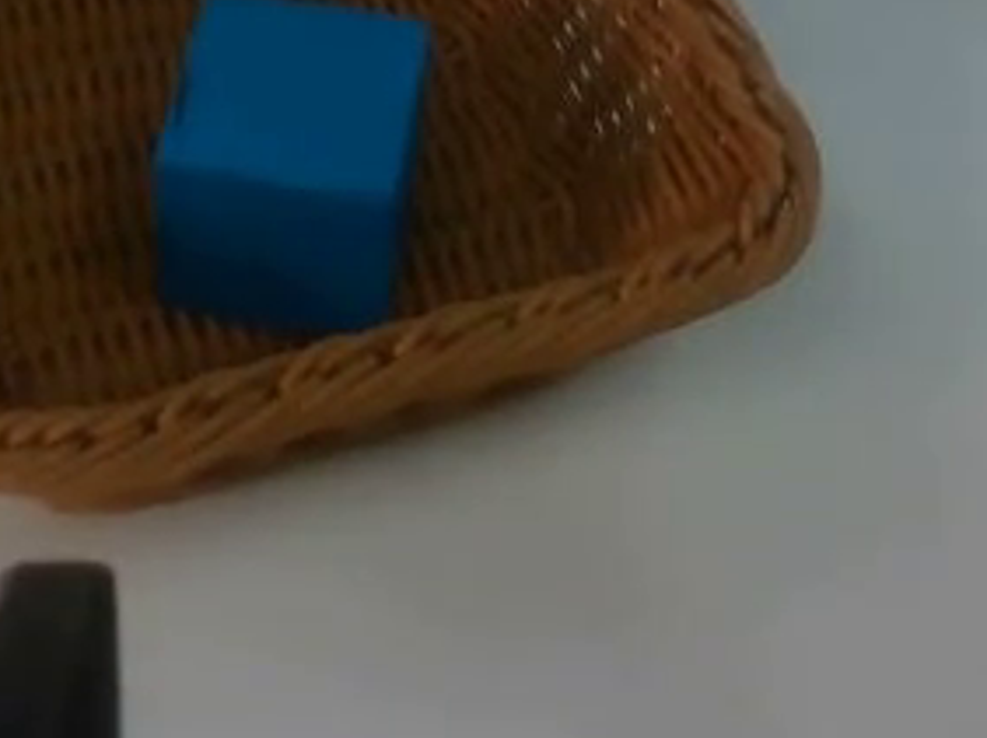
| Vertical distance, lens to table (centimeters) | 39.2 |
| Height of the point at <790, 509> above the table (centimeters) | 0.0 |
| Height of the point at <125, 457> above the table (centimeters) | 6.0 |
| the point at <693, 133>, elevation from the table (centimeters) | 4.9 |
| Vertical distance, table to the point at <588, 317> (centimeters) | 6.1 |
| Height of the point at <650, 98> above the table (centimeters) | 4.3 |
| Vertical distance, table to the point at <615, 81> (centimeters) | 3.6 |
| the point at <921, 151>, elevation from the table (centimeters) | 0.0 |
